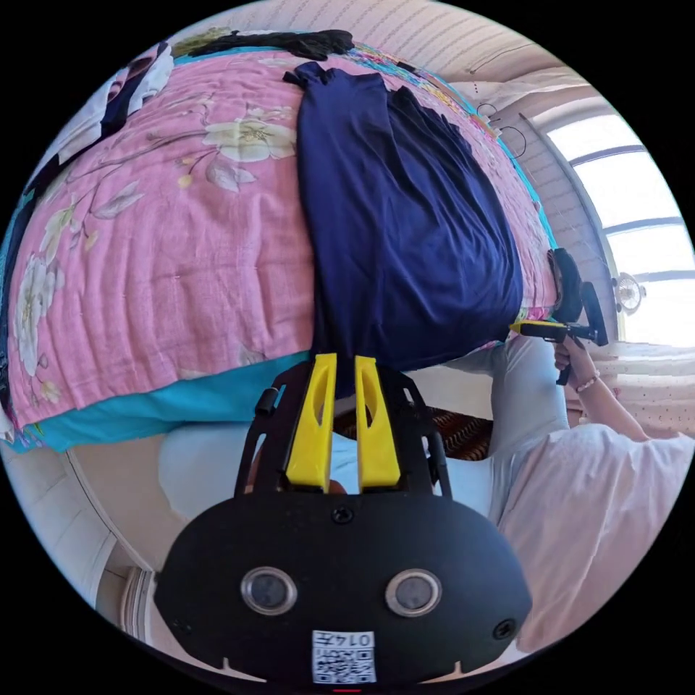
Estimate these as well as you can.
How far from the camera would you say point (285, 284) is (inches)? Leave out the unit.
6.0
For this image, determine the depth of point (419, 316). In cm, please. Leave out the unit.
21.4
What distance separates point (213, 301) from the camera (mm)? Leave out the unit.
127
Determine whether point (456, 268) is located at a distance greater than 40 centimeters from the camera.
no
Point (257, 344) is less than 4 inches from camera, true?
no
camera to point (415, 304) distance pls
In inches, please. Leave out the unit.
8.1
